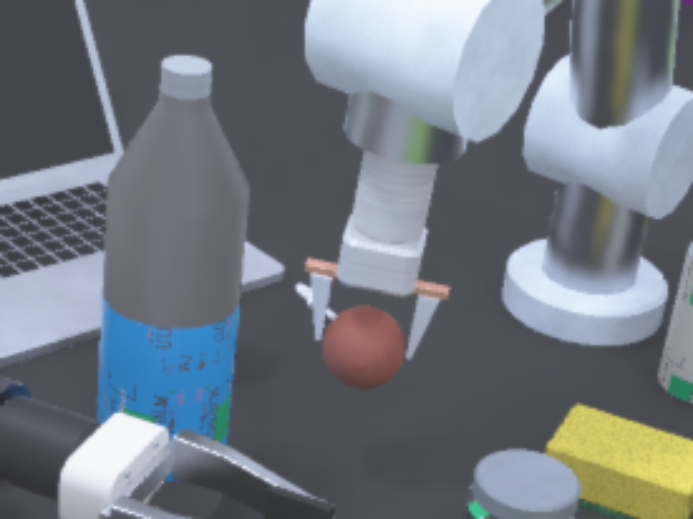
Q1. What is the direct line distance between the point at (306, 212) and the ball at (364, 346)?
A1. 0.44 m.

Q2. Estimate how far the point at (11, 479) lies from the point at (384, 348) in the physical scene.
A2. 0.28 m.

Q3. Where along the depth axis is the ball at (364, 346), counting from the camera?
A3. 1.18 m.

